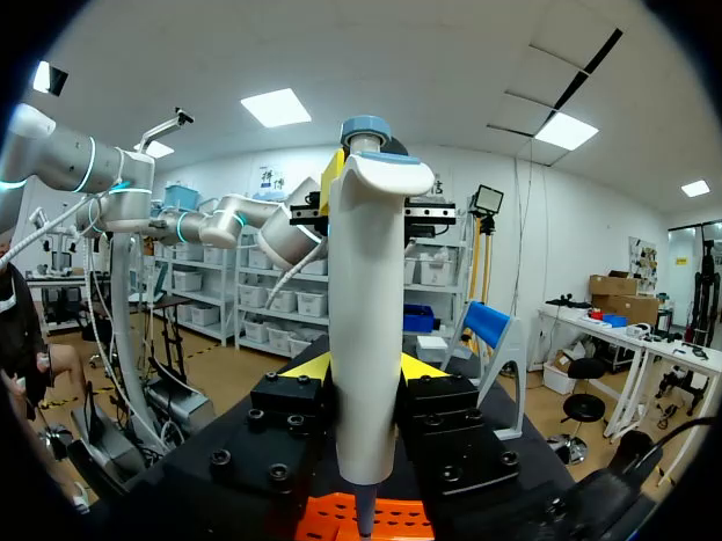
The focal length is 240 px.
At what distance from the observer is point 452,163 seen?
2.60 metres

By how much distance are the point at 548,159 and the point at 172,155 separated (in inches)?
219.72

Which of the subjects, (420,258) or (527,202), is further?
(527,202)

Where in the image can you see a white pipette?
(366, 344)

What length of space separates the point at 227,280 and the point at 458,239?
2752mm

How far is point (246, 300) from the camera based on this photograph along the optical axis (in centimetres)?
245.4

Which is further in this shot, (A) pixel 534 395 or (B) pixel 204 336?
(B) pixel 204 336

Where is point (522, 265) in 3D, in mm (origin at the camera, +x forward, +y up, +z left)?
(2467, 48, -1921)

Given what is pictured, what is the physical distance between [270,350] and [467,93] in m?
3.15

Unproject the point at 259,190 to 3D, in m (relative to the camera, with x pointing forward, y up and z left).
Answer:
(2.998, 1.079, 1.391)

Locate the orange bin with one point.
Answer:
(399, 521)

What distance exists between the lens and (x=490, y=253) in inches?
92.40

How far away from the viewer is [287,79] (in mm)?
1559

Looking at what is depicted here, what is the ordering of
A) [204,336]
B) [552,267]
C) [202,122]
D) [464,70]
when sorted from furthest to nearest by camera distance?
[204,336], [552,267], [202,122], [464,70]

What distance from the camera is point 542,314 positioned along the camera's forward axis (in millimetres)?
2092

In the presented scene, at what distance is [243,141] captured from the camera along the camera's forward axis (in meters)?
2.73

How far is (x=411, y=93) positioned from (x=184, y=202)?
131.46 inches

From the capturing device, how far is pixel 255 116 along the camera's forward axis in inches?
82.26

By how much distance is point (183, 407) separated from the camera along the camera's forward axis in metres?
0.82
